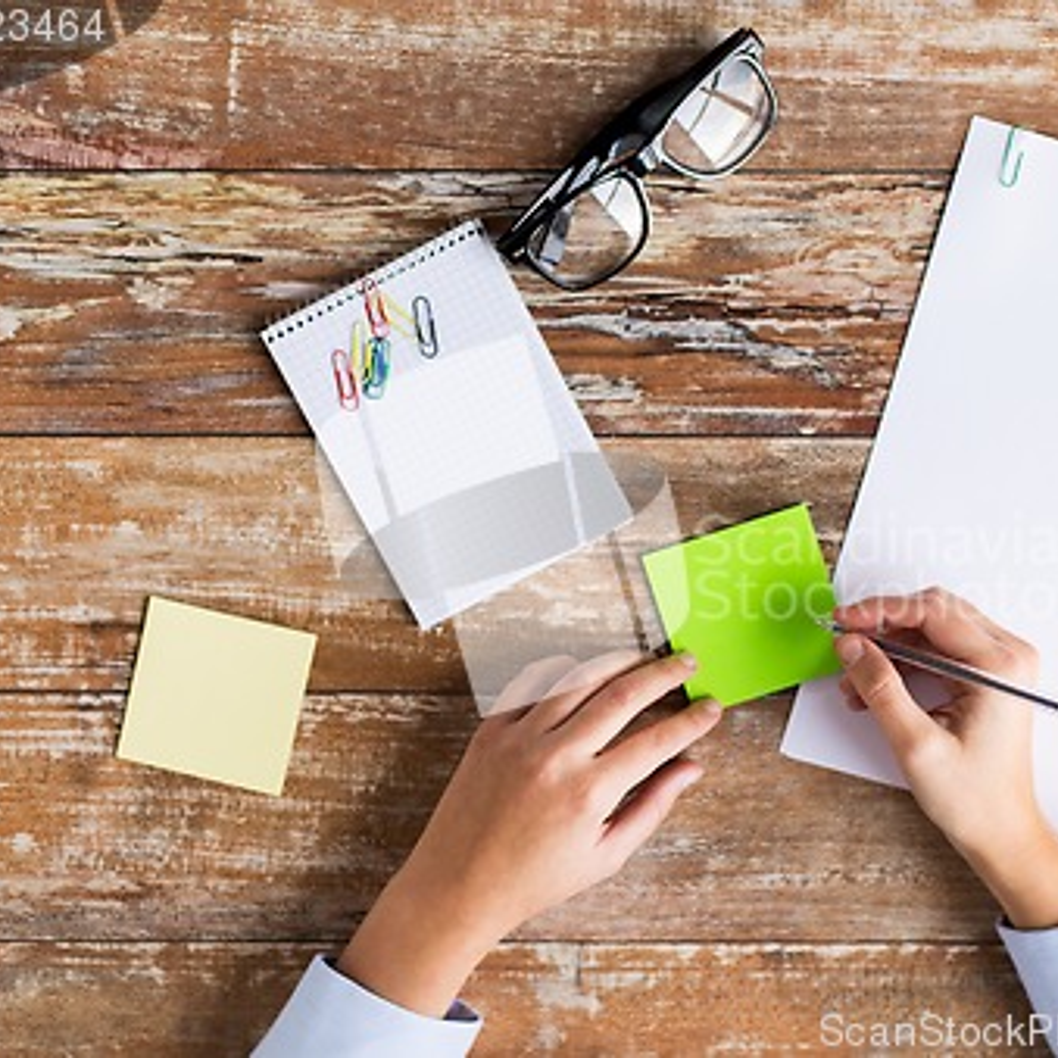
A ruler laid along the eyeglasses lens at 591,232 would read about 54mm.
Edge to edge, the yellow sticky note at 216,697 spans 77mm.
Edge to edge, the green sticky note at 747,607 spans 77mm.
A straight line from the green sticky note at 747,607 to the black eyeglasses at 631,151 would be 208mm long.
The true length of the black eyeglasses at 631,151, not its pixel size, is 139mm.
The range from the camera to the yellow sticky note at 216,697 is 1008mm.
